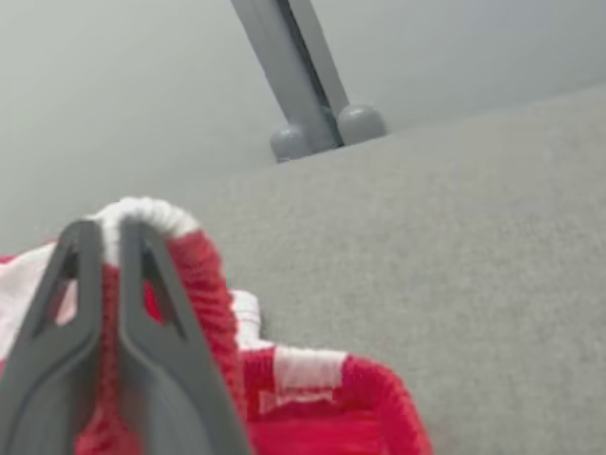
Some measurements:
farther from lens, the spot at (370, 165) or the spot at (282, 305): the spot at (370, 165)
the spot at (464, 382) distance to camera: 229 millimeters
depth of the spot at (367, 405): 217 millimeters
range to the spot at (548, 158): 314 millimeters
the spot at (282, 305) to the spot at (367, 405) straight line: 76 millimeters
